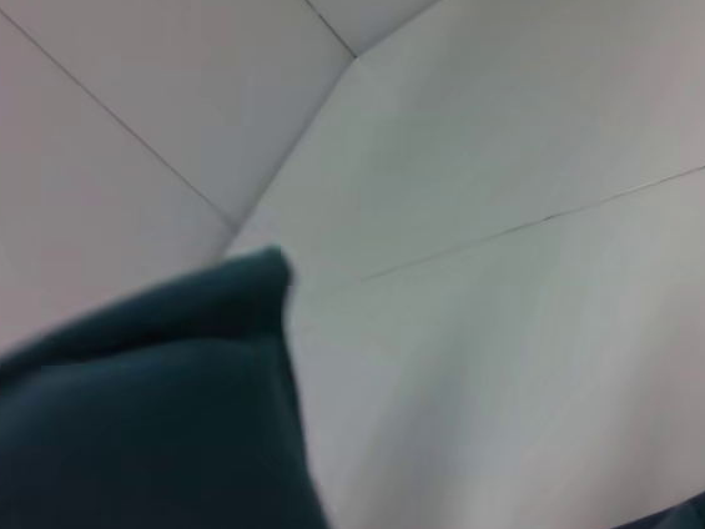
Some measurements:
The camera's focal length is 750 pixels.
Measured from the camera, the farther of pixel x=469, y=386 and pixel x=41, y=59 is pixel x=41, y=59.
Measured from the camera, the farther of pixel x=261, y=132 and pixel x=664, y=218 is pixel x=261, y=132.
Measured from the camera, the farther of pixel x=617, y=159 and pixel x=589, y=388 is pixel x=617, y=159.
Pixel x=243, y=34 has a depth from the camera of 108.9 cm.
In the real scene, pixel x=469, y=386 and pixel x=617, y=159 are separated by 17.9 cm, point to point.
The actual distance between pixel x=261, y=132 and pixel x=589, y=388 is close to 81.0 cm.
